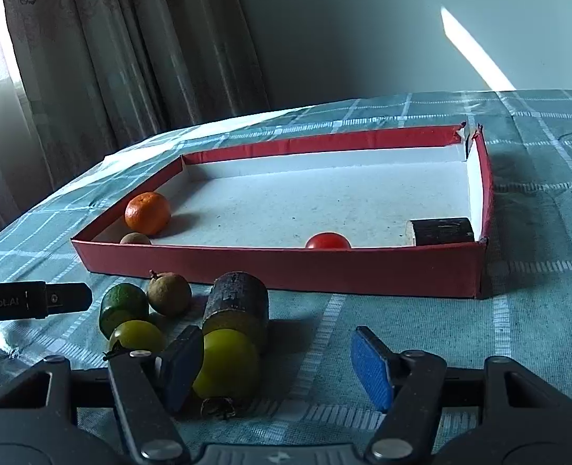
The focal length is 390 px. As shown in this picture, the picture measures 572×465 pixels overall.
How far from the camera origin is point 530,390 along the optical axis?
6.9 centimetres

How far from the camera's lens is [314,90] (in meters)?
1.32

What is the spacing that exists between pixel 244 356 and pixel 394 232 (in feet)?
0.48

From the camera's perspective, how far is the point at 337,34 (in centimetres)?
115.3

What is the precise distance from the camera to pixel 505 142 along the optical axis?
0.36 metres

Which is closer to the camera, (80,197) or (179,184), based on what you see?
(179,184)

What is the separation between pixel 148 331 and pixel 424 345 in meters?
0.13

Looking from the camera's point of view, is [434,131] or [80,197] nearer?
[434,131]

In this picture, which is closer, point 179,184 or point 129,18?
point 179,184

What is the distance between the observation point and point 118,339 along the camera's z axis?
159 millimetres

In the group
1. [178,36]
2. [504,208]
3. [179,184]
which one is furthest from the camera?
[178,36]

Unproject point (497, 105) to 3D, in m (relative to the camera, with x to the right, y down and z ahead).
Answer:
(0.305, -0.184, 0.486)

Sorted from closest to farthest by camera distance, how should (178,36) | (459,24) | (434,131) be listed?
(434,131), (459,24), (178,36)

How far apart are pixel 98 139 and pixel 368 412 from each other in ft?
3.51

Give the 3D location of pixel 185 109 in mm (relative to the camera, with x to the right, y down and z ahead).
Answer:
(-307, -378, 1136)

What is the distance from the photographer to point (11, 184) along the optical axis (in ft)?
2.73

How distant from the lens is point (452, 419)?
0.12m

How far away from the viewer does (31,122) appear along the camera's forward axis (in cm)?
81.4

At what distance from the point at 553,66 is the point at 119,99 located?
118.2cm

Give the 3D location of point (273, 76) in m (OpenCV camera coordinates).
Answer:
(-0.043, -0.576, 1.377)

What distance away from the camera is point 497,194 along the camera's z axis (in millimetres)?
275

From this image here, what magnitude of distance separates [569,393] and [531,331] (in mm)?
42

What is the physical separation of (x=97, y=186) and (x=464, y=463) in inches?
25.36
